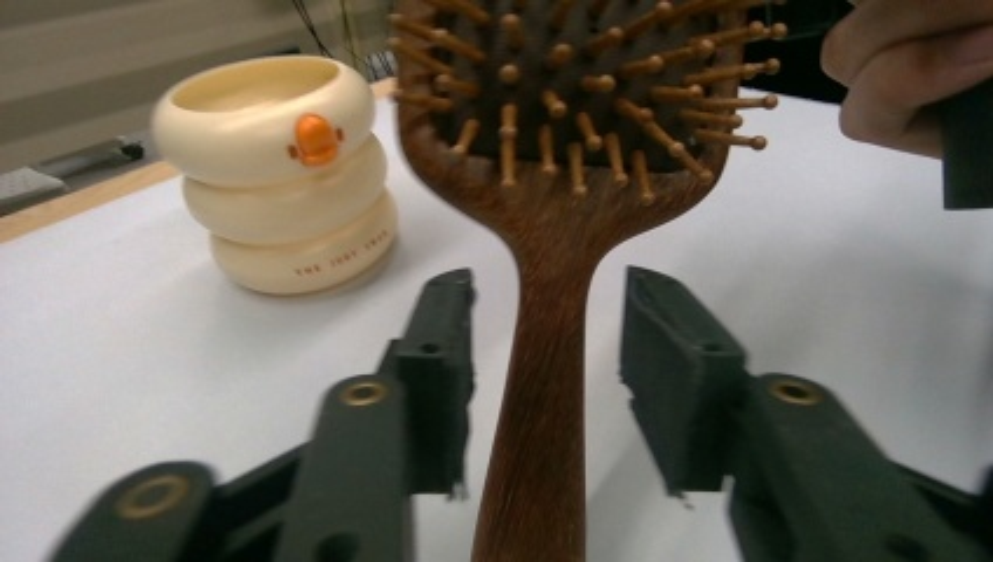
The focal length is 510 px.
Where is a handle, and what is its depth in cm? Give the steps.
Pixel: (966, 111)
Edge pixels: (966, 92), (966, 207)
Size in pixels = 207 - 92 = 115 px
True size: about 3.8 cm
Distance from the camera = focal length * true size / size in pixels = 510 * 3.8 / 115 = 16.9 cm
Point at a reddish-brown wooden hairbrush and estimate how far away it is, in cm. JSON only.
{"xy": [567, 97], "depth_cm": 11.5}
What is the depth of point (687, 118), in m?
0.115
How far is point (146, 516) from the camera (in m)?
0.053
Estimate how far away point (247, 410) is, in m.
0.217
